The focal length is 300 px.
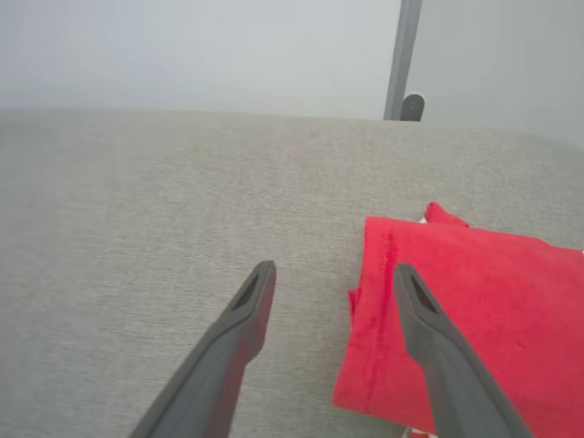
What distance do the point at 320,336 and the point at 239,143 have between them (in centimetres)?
21.0

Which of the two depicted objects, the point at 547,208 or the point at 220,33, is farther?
the point at 220,33

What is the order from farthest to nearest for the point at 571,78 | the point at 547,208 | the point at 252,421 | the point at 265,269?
the point at 571,78
the point at 547,208
the point at 252,421
the point at 265,269

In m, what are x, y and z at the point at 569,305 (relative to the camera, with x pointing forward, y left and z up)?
(0.149, -0.154, -0.048)

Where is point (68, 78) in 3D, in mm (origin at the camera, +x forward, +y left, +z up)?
(623, 430, 271)

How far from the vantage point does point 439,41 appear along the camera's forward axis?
506 mm

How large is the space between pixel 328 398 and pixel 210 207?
0.167m

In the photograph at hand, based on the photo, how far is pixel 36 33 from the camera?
562 mm

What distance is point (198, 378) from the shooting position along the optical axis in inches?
2.70

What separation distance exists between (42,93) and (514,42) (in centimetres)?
91.8

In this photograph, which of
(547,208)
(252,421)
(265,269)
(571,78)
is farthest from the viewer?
(571,78)

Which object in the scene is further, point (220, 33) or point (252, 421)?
point (220, 33)

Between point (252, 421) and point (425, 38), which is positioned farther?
point (425, 38)

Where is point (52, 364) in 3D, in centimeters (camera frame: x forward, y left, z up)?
(19.5, 14.4, -8.8)

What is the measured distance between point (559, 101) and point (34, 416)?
832mm

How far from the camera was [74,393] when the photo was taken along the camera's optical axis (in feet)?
0.606

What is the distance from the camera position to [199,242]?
237 millimetres

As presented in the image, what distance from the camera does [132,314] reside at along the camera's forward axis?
20.8 centimetres

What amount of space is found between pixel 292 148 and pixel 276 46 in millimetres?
283

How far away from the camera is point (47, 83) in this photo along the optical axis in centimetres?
63.9

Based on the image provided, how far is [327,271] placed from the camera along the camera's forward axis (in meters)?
0.215

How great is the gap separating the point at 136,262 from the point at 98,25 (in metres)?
0.509

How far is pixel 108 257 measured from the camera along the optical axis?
235 millimetres
